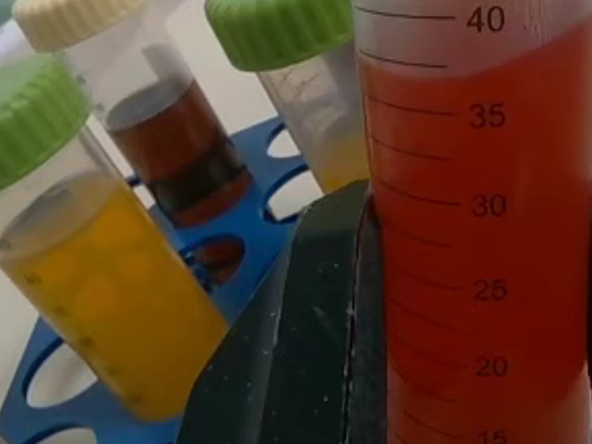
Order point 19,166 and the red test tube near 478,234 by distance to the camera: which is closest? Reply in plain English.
Looking at point 19,166 and the red test tube near 478,234, what sits nearer the lens is the red test tube near 478,234.

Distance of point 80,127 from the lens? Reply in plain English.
The estimated depth of point 80,127 from the camera is 0.149 m.

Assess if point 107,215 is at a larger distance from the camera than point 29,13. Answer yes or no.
no

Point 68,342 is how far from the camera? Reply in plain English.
The estimated depth of point 68,342 from the camera is 0.165 m.

